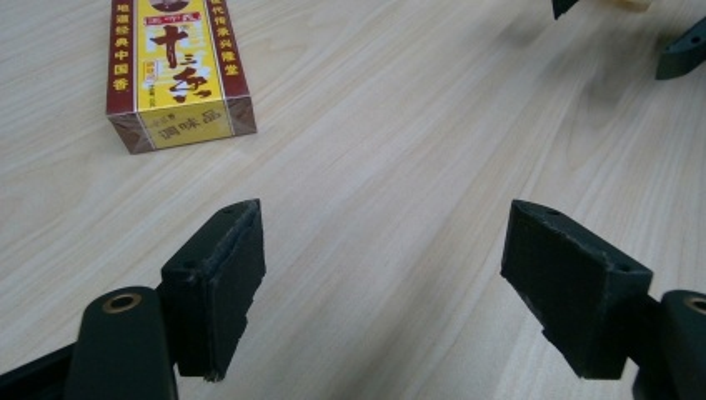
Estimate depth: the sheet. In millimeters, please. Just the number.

Not in this picture

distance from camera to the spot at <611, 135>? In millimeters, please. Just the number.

202

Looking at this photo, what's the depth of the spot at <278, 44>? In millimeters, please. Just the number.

224

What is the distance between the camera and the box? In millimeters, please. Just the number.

166

